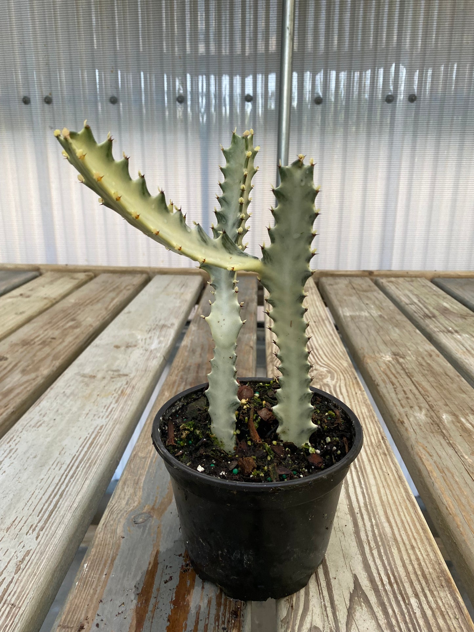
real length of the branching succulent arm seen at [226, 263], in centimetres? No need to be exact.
I'd guess 29 cm.

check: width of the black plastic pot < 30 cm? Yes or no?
Yes.

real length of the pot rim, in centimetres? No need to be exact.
I make the pot rim about 15 cm.

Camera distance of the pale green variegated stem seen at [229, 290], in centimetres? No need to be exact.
Roughly 52 cm from the viewpoint.

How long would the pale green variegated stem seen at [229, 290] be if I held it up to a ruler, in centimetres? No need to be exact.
Looks like 26 cm.

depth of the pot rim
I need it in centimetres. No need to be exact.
Somewhere near 45 cm.

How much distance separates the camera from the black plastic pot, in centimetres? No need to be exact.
It's roughly 46 cm from the lens.

